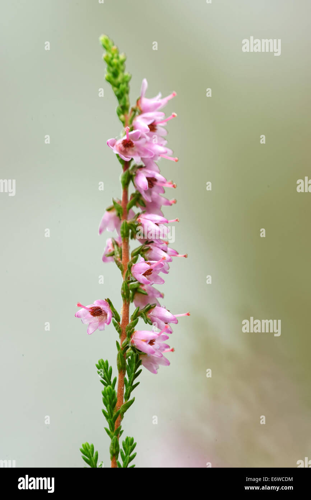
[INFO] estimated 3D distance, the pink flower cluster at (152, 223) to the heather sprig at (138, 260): 0.5 cm
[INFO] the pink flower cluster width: 0.9 cm
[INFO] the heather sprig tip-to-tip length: 5.1 cm
